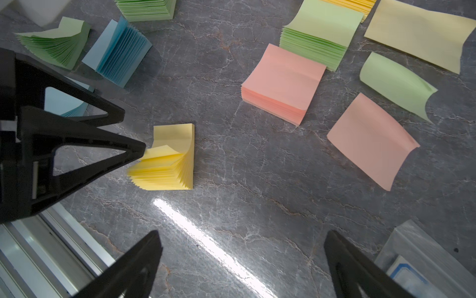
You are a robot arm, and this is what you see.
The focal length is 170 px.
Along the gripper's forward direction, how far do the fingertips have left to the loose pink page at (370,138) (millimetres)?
About 106 millimetres along the axis.
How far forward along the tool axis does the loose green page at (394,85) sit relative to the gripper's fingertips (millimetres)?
Still 141 millimetres.
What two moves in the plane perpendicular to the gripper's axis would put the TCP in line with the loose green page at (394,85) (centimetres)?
Go 17.4 centimetres right and 5.9 centimetres up.
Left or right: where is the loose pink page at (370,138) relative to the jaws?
Looks like right.
